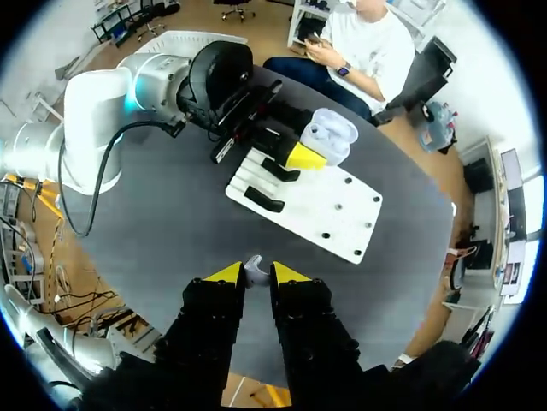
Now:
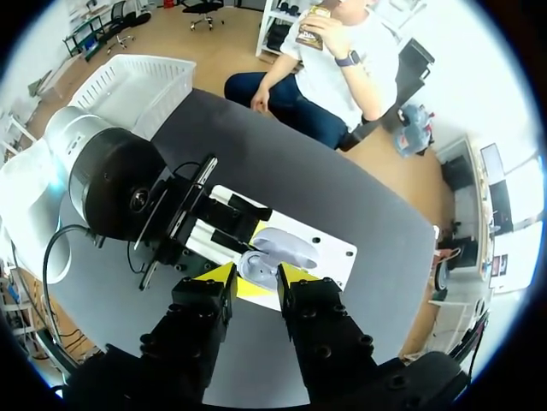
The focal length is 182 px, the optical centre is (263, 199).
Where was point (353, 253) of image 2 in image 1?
[379, 200]
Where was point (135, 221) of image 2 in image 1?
[228, 99]
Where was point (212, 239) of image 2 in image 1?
[262, 164]
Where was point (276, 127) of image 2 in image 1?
[313, 94]
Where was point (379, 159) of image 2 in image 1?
hidden
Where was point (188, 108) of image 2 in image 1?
hidden
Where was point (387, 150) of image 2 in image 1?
[411, 144]
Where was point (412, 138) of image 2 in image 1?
[435, 134]
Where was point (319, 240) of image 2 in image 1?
[351, 180]
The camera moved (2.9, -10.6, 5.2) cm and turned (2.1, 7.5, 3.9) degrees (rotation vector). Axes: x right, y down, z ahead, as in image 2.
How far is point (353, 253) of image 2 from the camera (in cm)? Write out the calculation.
In image 1: (379, 200)
Lens distortion: too large to triangulate
Estimated depth ≈ 31.7 cm
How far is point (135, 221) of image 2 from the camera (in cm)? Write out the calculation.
In image 1: (228, 99)
Lens distortion: too large to triangulate
Estimated depth ≈ 10.5 cm
